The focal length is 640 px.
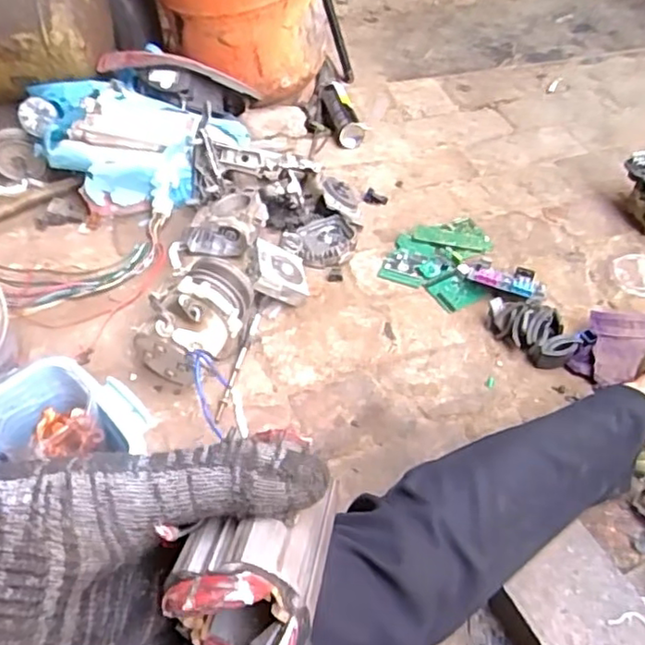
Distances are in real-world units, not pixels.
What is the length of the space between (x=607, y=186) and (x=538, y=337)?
0.396m

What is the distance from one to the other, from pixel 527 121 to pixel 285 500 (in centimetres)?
125.0

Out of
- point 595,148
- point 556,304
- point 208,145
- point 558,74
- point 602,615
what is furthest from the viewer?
point 558,74

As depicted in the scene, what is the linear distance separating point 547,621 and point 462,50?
4.097ft

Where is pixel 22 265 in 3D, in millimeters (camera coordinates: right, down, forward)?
(-511, -97, 1084)

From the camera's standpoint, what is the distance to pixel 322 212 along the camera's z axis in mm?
1109

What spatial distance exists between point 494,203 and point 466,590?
729mm

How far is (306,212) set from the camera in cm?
111.1

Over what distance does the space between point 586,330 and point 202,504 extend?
2.578 ft

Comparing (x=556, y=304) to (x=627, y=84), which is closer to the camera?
(x=556, y=304)

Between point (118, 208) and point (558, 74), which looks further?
point (558, 74)

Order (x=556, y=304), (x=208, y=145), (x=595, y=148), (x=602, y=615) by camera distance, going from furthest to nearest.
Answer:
(x=595, y=148) → (x=208, y=145) → (x=556, y=304) → (x=602, y=615)

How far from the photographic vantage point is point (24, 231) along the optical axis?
1.134 metres

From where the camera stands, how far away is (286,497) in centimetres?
21.0

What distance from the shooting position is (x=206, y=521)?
0.719 feet

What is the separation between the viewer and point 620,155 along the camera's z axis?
1.169m

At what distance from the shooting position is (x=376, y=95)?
54.70 inches

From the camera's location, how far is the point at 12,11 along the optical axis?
43.12 inches

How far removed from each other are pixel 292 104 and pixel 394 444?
0.829 metres

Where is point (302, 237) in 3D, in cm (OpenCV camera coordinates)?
(-3.3, -14.4, 107.2)

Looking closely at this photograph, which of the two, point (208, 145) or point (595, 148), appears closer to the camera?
point (208, 145)

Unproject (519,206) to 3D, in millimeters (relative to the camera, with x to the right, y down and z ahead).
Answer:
(344, -202, 1110)

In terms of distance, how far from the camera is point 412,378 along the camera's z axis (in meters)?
0.884
